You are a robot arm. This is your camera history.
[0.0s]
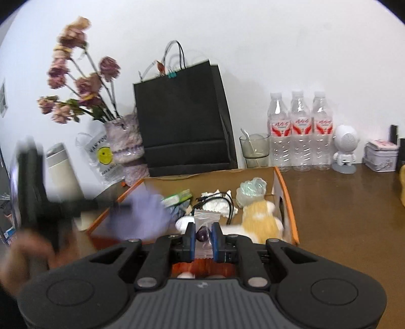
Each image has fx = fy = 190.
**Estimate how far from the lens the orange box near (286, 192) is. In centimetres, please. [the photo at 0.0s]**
27.6

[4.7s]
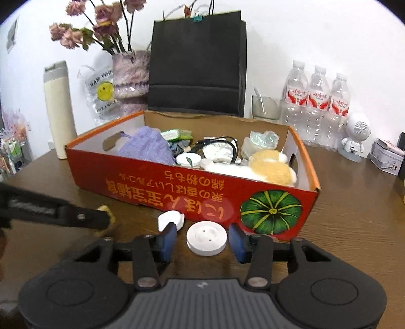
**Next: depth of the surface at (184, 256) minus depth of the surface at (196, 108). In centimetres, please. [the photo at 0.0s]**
-34.8

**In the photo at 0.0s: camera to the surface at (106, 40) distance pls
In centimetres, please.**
48.2

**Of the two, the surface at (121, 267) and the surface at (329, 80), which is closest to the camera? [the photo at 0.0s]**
surface at (121, 267)

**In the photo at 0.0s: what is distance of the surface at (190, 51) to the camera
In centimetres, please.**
45.5

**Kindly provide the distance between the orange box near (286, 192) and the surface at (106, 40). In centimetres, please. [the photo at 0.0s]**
76.3

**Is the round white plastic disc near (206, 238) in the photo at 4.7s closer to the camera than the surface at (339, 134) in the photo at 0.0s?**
yes

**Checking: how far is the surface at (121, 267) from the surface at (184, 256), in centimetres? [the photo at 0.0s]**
3.5

